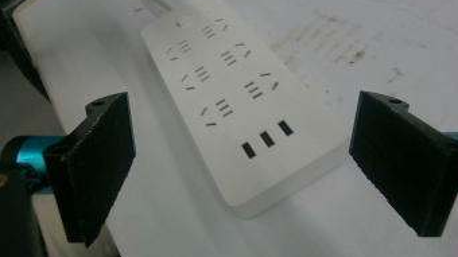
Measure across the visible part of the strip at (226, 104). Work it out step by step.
Actual span ≈ 8.6 cm
Edge pixels: (187, 128), (288, 68)
Span in pixels = √((288 − 187)² + (128 − 68)²) = 117 px
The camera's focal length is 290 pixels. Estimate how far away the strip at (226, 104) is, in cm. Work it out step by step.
Distance = focal length × actual span / span in pixels = 290 × 8.6 / 117 = 21.3 cm
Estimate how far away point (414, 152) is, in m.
0.08
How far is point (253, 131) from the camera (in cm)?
19.6
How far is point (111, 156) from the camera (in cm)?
9.3
